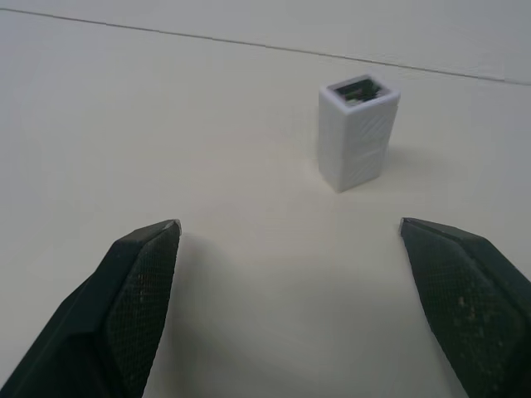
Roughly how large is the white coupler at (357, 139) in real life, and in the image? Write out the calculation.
Real size ≈ 3.6 cm
Edge pixels: (355, 186), (360, 75)
Size in the image = sqrt((360 - 355)^2 + (186 - 75)^2) = 111 px
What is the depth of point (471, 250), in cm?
7.0
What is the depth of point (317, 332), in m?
0.09
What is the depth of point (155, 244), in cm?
8.0
